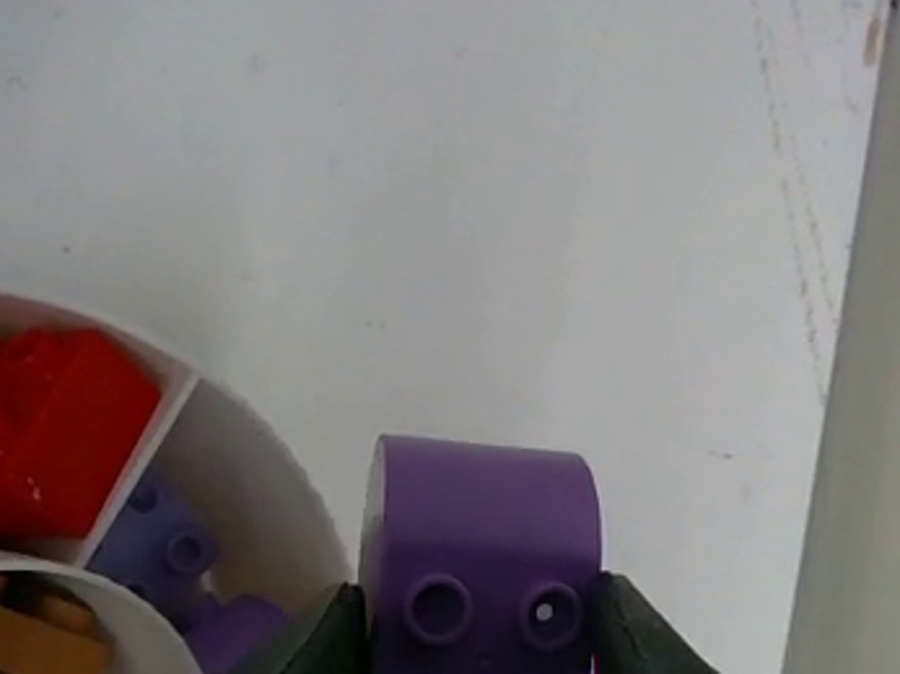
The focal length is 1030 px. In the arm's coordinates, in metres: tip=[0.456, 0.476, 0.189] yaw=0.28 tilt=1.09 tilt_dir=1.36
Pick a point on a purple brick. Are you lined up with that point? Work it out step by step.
Purple brick: at (481, 530)
Spot straight below the gripper: (480, 606)
Gap right in the image ≈ -0.003 m
Gap up in the image ≈ 0.011 m
Image right, in the arm's axes = (cos(yaw), sin(yaw)) = (cos(0.28), sin(0.28)) = (0.961, 0.276)
Image up, in the arm's axes = (-sin(yaw), cos(yaw)) = (-0.276, 0.961)
Move = gap right * image right + gap up * image up = -0.003 * (0.961, 0.276) + 0.011 * (-0.276, 0.961) = (-0.006, 0.010) m
Goal = tip + move = (0.456, 0.476) + (-0.006, 0.010) = (0.450, 0.486) m
Distance to move = sqrt((-0.006)^2 + 0.010^2) = 0.012 m
Lined up (within 0.02 m)? 0.012 < 0.02, so yes
